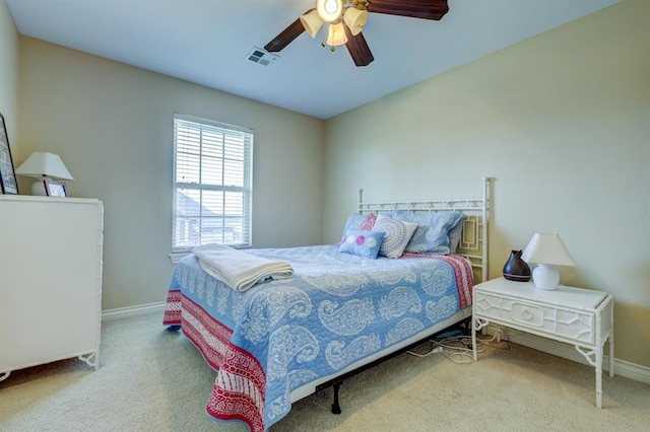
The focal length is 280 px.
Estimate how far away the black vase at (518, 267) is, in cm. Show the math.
Edge pixels: (516, 250), (516, 281)
True span ≈ 25.1 cm
Span in pixels = 281 - 250 = 31 px
Distance = focal length × true span / span in pixels = 280 × 25.1 / 31 = 226.7 cm
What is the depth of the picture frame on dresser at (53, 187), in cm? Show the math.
Edge pixels: (44, 188), (66, 188)
True span ≈ 18.3 cm
Span in pixels = 66 - 44 = 22 px
Distance = focal length × true span / span in pixels = 280 × 18.3 / 22 = 232.9 cm
